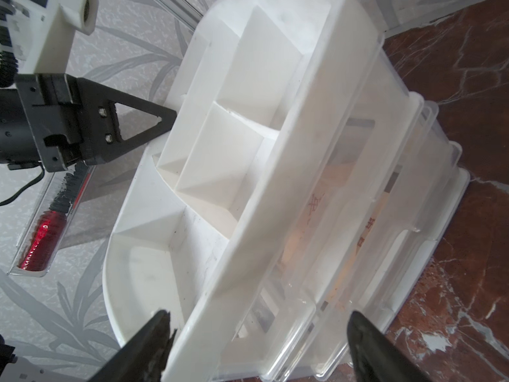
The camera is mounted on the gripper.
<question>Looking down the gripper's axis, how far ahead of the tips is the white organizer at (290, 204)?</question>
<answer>Around 1.6 in.</answer>
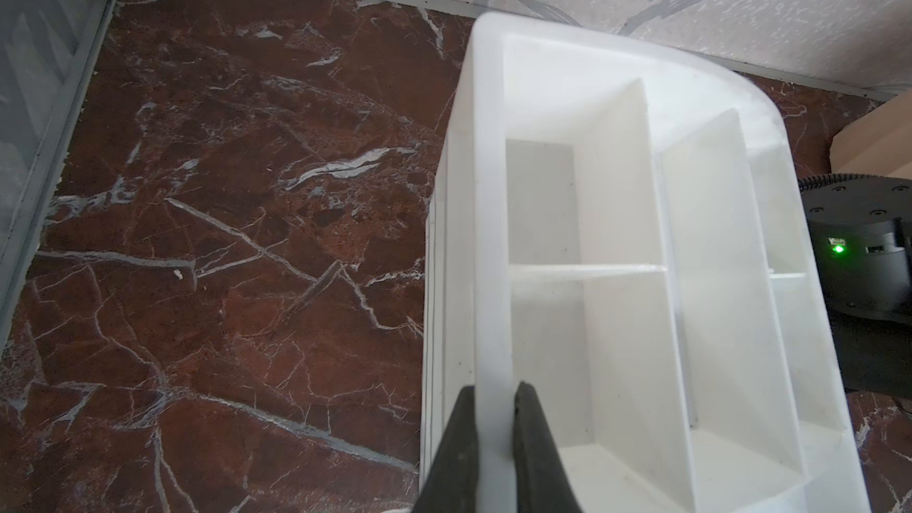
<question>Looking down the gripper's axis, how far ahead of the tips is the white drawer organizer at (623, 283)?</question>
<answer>Around 1.6 in.</answer>
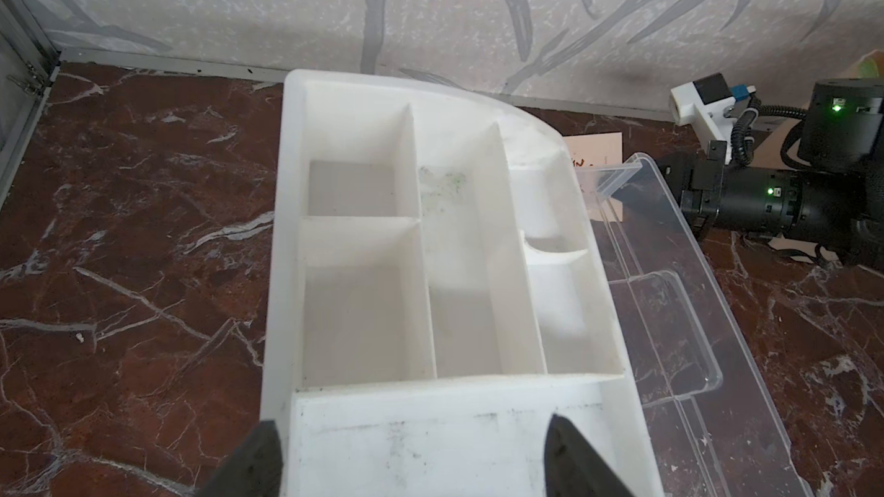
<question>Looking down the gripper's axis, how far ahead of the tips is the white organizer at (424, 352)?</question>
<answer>Around 2.4 in.</answer>
